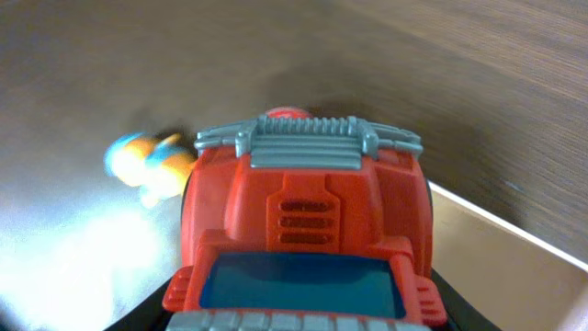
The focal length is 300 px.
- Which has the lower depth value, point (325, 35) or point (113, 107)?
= point (325, 35)
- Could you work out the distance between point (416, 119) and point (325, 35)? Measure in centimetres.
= 13.2
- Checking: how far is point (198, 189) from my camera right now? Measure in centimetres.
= 6.4
